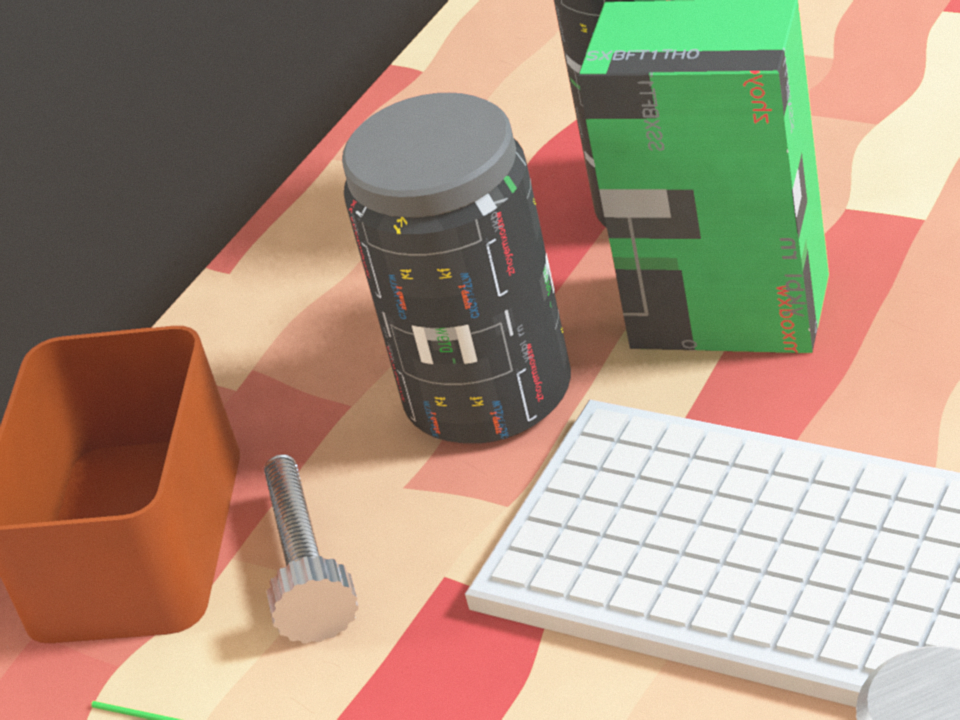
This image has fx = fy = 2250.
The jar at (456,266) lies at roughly 996 mm from the camera.
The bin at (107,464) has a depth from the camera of 1108 mm.
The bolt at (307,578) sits 971 mm from the camera.
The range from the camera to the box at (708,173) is 1019 mm.
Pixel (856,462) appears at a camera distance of 992 mm.
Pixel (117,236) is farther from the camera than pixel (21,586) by 667 mm.
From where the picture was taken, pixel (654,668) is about 947 mm away.
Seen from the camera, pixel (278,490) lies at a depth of 1036 mm.
